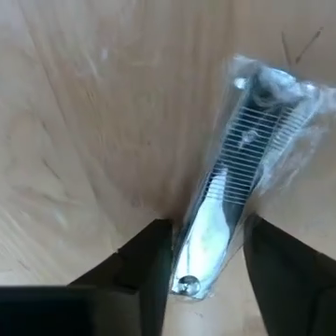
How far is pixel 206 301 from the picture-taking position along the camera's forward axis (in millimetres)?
121

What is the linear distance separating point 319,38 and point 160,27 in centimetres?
3.7

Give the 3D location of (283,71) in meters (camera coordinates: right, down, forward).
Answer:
(0.028, -0.023, 0.071)

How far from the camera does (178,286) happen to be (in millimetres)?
104

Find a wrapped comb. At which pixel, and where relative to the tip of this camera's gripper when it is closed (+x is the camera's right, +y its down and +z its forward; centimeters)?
[251,160], offset (0.9, -2.2, -2.5)

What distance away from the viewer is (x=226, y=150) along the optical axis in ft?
0.271

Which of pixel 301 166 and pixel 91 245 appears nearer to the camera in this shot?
pixel 301 166

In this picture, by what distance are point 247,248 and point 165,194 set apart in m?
0.033

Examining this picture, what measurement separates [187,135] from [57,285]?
0.086 meters

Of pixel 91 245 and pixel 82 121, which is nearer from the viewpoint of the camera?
pixel 82 121

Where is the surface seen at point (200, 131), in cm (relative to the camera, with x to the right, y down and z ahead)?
(0.9, -1.0, 8.1)

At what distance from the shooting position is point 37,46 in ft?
0.242

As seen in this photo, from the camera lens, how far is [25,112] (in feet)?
0.273

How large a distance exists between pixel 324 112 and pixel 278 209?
0.034m

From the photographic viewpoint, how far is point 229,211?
92 mm

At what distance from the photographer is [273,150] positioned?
3.24 inches

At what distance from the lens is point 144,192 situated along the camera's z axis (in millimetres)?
96
